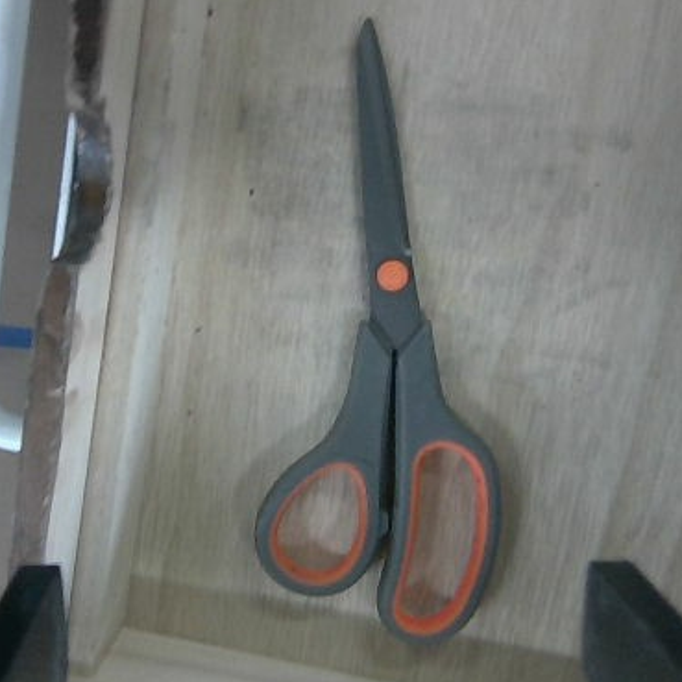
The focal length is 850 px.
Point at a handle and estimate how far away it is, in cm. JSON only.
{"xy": [446, 501], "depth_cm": 26.9}
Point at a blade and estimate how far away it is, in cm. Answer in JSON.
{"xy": [385, 215], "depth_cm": 26.2}
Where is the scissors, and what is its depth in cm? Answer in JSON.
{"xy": [401, 477], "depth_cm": 26.3}
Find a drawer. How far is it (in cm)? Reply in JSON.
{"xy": [614, 61], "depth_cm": 25.7}
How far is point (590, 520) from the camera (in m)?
0.273
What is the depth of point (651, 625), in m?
0.123
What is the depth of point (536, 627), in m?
0.278
